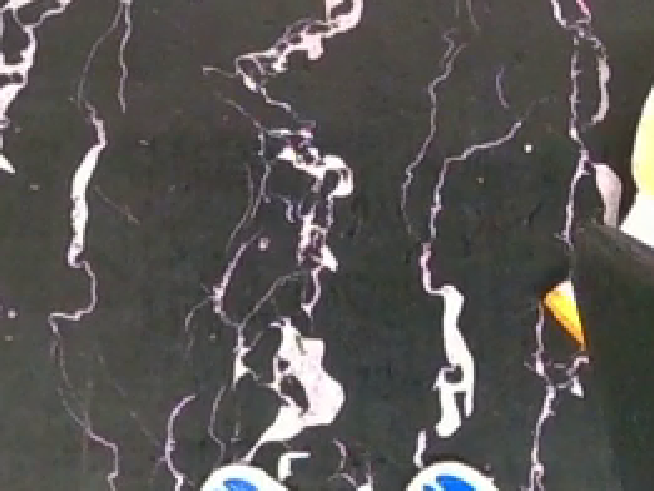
Tell me the distance from the camera to point [610, 221]. Report lengths in centimeters. Leave out the unit.

36.5

I need the actual distance from point [249, 204] to point [171, 409], not the on-screen one. Report lengths in centimeters. Leave out the unit.

8.0

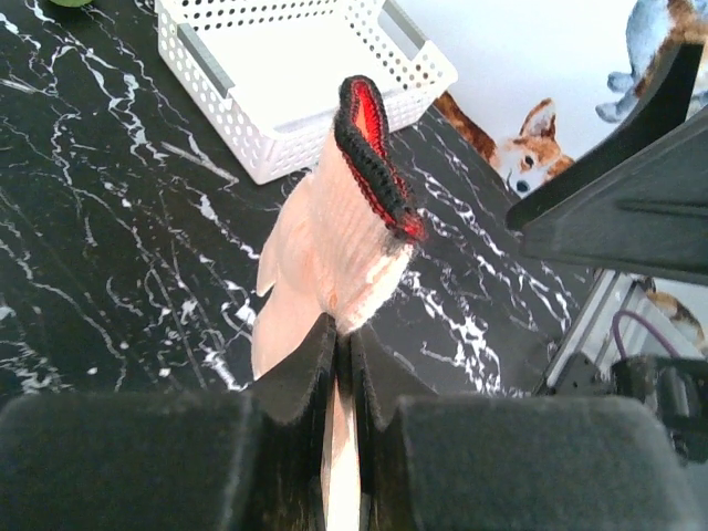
Tell me the distance from the camera to point [659, 30]. Report lengths in centimeters. Leave out the unit.

48.5

I need the actual distance from point [258, 257] to point [683, 395], not the on-screen one. Report lengths in centimeters. Leave out the unit.

37.2

